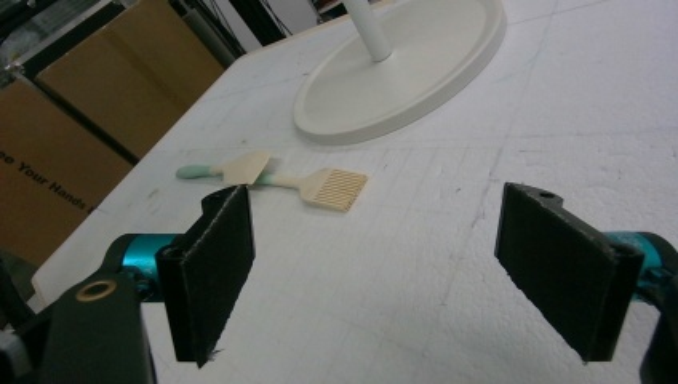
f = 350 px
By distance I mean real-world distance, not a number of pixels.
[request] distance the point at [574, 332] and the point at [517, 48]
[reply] 0.23 m.
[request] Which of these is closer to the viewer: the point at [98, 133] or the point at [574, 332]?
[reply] The point at [574, 332].
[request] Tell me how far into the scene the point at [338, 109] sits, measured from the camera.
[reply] 0.30 m.
